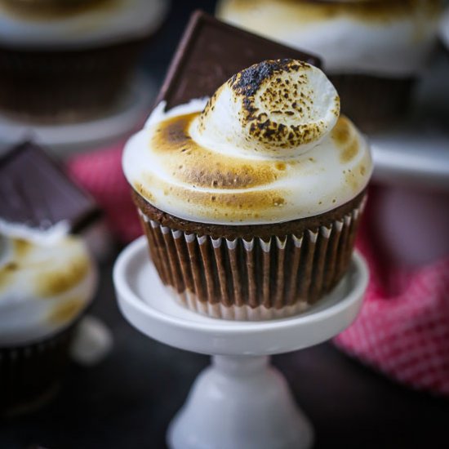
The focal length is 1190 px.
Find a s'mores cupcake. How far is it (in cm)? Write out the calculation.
Pixel: (251, 192)
Edges: (209, 314), (297, 62)
Apparent size = sqrt((297 - 209)^2 + (314 - 62)^2) = 267 px
Actual size: about 7.7 cm
Distance from the camera = focal length * actual size / apparent size = 1190 * 7.7 / 267 = 34.3 cm
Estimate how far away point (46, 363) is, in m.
0.41
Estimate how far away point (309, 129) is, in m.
0.34
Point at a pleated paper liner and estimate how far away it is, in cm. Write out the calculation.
Pixel: (252, 266)
Edges: (159, 273), (350, 258)
Apparent size = sqrt((350 - 159)^2 + (273 - 258)^2) = 192 px
Actual size: about 5.7 cm
Distance from the camera = focal length * actual size / apparent size = 1190 * 5.7 / 192 = 35.3 cm
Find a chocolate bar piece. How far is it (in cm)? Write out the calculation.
Pixel: (216, 58)
Edges: (167, 73), (317, 58)
Apparent size = sqrt((317 - 167)^2 + (73 - 58)^2) = 151 px
Actual size: about 4.8 cm
Distance from the camera = focal length * actual size / apparent size = 1190 * 4.8 / 151 = 37.8 cm
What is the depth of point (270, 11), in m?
0.45
